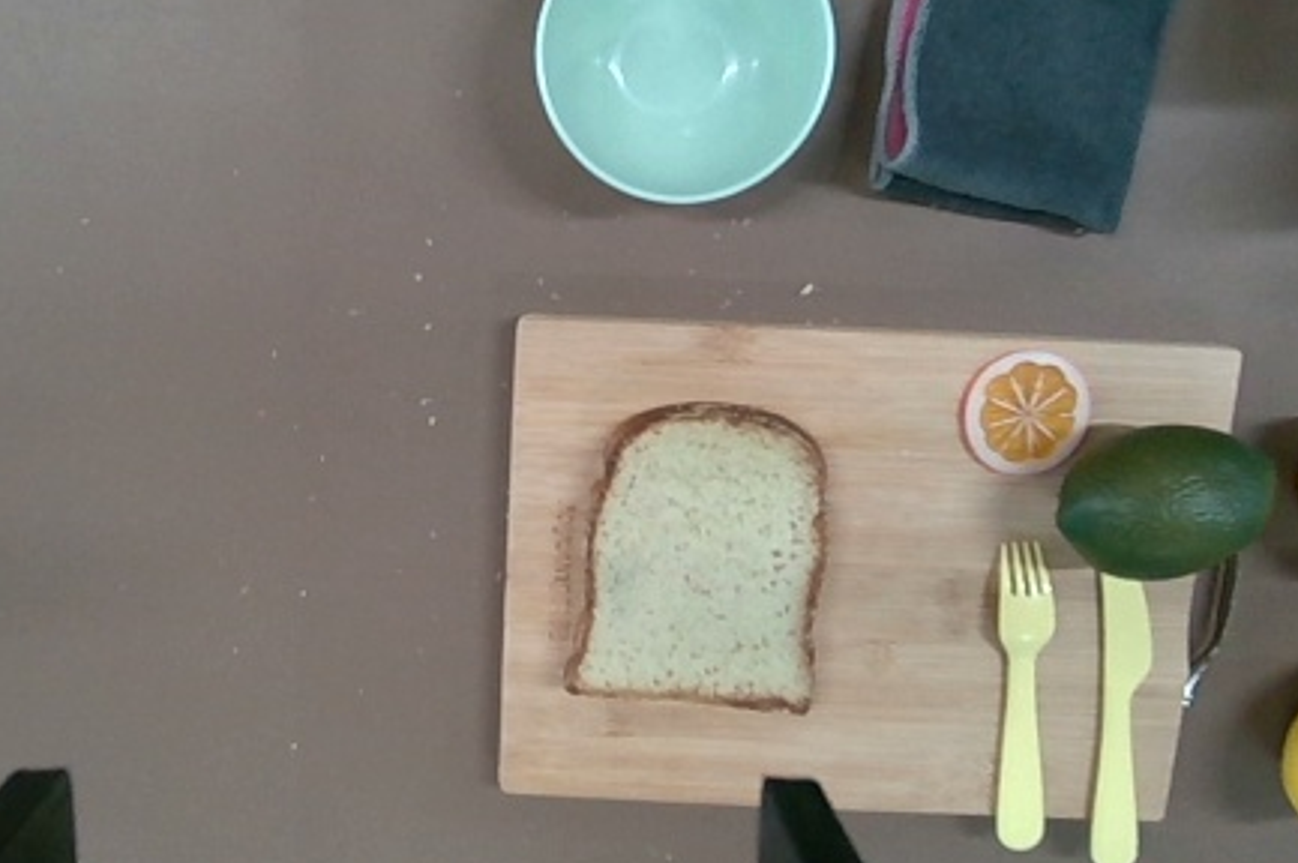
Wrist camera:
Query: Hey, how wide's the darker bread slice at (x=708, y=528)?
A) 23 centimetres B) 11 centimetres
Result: B
